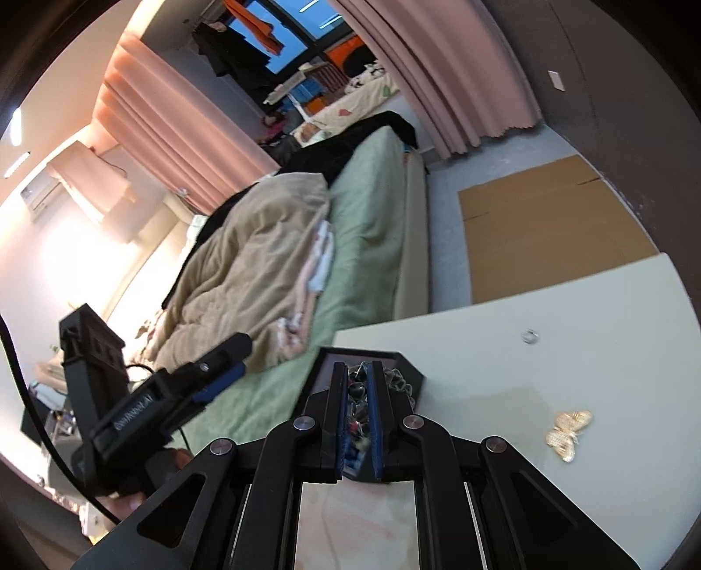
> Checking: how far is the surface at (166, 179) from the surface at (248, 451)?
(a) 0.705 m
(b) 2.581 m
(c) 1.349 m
b
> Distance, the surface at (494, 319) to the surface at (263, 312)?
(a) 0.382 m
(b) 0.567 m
a
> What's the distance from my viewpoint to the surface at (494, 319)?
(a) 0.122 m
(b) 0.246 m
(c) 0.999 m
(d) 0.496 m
b
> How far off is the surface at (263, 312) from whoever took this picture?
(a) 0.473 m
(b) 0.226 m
a
